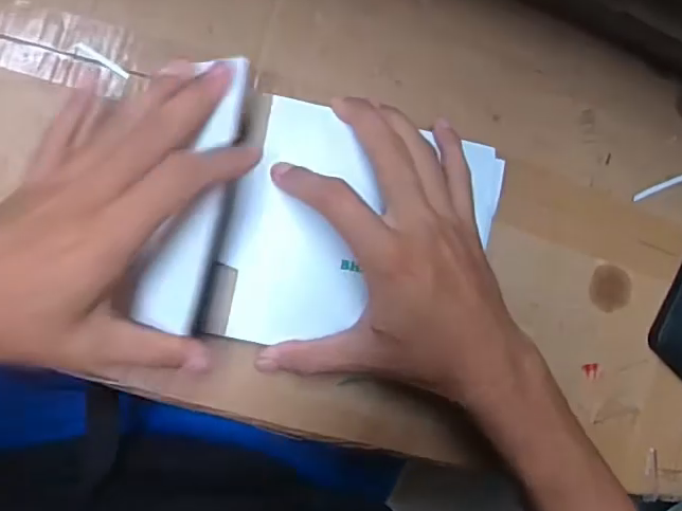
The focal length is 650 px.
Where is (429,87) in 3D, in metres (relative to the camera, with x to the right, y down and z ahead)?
(0.060, -0.106, 0.410)

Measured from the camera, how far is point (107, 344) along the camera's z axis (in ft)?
0.926

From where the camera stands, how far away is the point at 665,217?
0.462 m

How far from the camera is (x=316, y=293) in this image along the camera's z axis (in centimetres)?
37.6

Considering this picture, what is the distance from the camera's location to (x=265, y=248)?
1.206 ft

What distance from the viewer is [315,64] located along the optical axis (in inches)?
15.31

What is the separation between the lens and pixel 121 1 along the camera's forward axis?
0.353 m

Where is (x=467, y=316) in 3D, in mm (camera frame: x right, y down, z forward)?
(68, 32, 340)

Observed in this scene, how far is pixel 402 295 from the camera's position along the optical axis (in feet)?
1.104

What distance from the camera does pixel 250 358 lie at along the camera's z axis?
1.224 ft

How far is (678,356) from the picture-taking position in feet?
1.504
